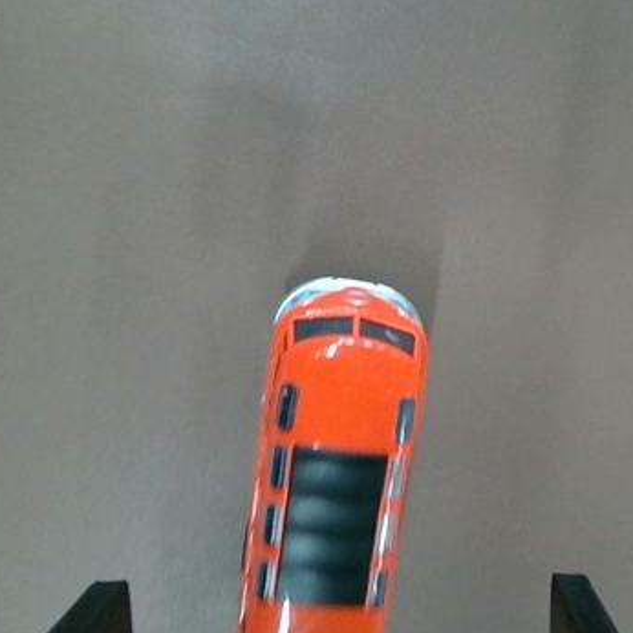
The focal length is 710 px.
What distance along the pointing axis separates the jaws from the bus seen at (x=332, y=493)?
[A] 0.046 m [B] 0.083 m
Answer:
[A]
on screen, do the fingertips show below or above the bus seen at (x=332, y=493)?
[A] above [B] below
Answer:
[B]
